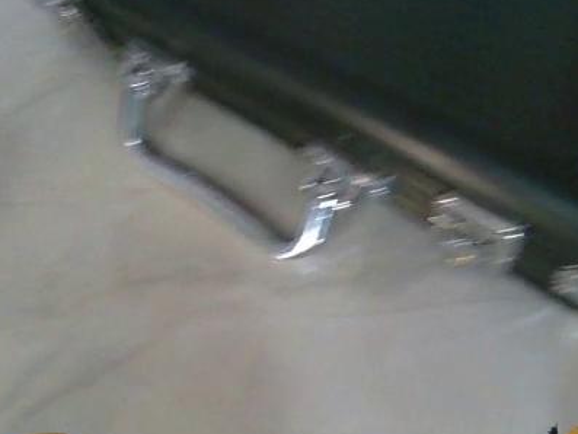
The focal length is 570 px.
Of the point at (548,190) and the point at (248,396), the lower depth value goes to the point at (548,190).
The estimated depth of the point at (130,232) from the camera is 0.244 metres.
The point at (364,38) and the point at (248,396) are 0.129 metres apart.
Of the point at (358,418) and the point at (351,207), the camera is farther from the point at (351,207).
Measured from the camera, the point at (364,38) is 0.179 metres away.
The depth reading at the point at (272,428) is 0.200 metres.
